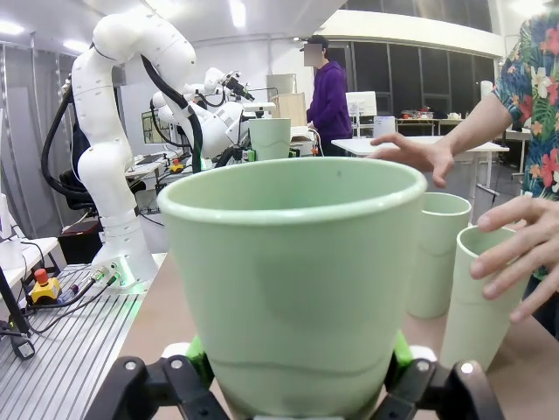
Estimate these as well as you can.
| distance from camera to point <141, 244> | 82.5 cm |
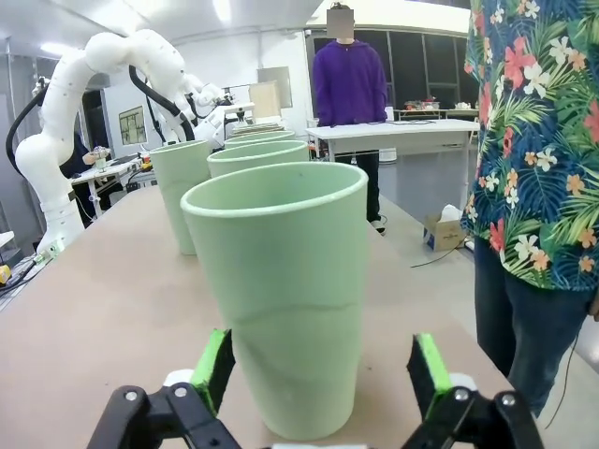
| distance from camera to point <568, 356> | 114.7 cm |
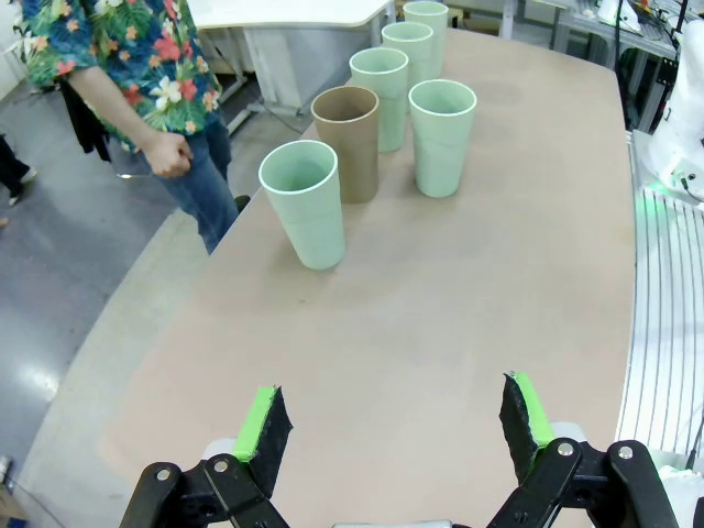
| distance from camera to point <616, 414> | 38.6 cm |
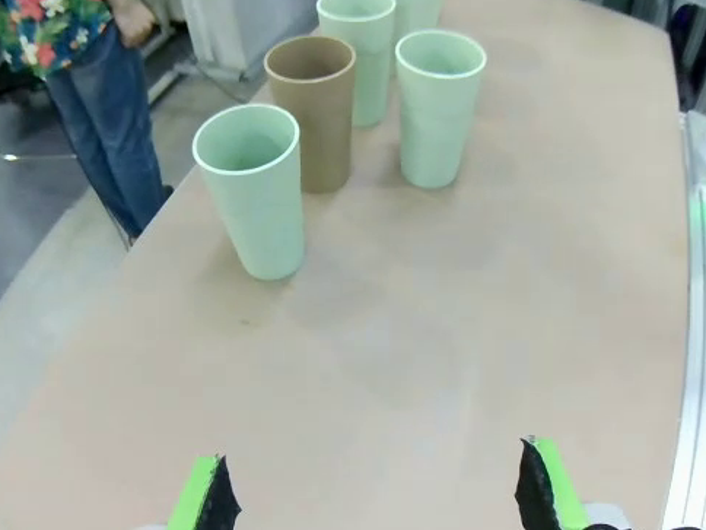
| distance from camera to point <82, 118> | 122.9 cm |
